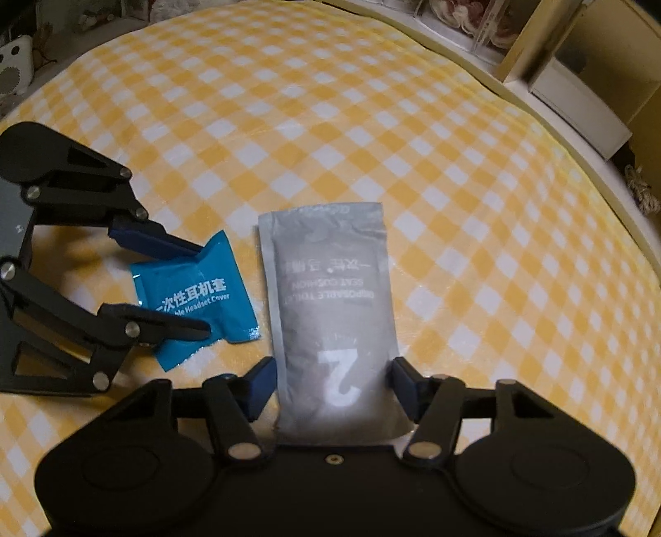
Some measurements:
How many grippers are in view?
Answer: There are two grippers in view.
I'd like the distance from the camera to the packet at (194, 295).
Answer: about 15.4 cm
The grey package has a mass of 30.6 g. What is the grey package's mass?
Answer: 30.6 g
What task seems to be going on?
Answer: Grippers are picking up or handling small sealed packages on a table.
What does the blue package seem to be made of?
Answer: Thin, shiny plastic film
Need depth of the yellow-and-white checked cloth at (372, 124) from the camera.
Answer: about 23.8 cm
